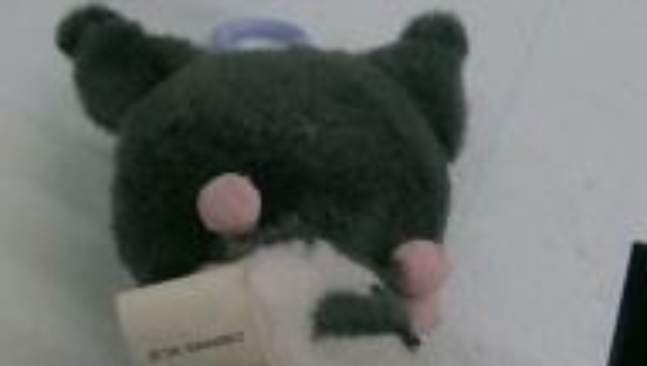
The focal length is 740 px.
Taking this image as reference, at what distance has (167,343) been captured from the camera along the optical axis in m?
0.092

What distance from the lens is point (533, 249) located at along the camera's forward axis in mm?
184

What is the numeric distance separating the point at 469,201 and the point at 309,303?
0.307ft

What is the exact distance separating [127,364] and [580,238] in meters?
0.111

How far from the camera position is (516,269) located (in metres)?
0.180

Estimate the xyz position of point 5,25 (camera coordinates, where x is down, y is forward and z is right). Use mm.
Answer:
(-47, 207, -93)

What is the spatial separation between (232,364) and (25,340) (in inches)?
3.05

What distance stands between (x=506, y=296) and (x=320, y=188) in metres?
0.071

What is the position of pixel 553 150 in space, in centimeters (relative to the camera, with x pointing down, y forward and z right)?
(-0.8, 20.5, 5.7)

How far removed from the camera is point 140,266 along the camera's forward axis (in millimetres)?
131

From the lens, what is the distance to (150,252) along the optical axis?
127 millimetres

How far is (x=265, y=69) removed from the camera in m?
0.135

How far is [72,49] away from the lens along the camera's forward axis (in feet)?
0.541

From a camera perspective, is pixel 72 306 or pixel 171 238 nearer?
pixel 171 238

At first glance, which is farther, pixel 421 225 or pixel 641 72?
pixel 641 72

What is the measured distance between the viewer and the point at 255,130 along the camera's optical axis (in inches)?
4.86

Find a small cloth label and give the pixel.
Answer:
(194,333)
